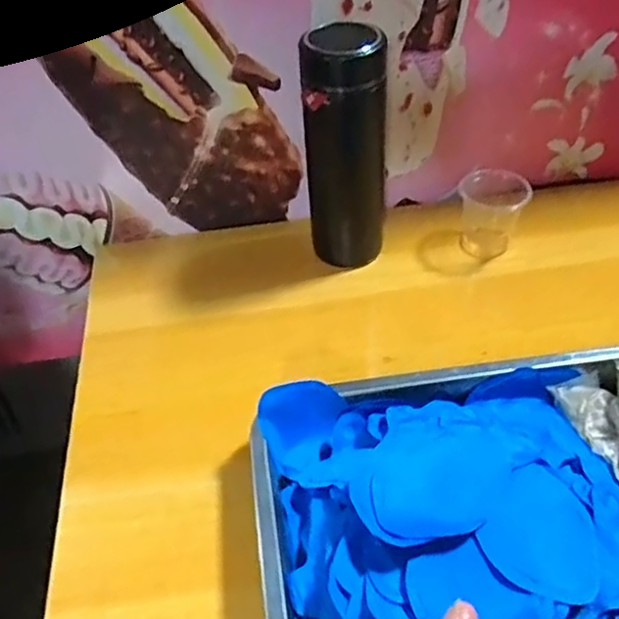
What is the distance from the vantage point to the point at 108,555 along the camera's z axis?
0.442 m

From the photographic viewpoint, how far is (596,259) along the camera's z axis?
2.032ft

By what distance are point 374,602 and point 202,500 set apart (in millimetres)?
162

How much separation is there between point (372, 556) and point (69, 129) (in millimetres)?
500

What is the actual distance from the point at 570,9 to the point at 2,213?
2.031 feet

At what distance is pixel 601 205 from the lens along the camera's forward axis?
716 mm

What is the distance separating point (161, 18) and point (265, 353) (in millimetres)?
318

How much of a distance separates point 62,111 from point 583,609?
1.955 ft

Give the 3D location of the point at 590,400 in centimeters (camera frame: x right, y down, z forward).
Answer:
(20.7, 6.7, 48.2)

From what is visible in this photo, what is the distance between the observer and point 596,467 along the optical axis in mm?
439

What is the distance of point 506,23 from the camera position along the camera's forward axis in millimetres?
649

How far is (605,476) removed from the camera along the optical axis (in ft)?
1.413

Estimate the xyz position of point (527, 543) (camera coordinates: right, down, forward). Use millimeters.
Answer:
(126, 135, 376)

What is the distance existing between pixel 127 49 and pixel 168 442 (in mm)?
360

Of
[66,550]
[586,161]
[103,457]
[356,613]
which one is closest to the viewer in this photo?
[356,613]

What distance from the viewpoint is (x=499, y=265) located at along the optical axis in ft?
2.147

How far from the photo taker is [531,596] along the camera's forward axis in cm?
35.6

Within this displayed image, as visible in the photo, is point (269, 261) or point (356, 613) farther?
point (269, 261)

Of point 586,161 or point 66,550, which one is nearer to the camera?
point 66,550

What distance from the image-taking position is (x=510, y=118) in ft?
2.347

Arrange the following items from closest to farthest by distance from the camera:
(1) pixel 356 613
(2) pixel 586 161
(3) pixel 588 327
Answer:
1. (1) pixel 356 613
2. (3) pixel 588 327
3. (2) pixel 586 161

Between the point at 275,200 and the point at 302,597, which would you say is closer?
the point at 302,597

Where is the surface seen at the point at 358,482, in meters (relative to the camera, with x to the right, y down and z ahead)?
(0.030, 0.106, 0.401)
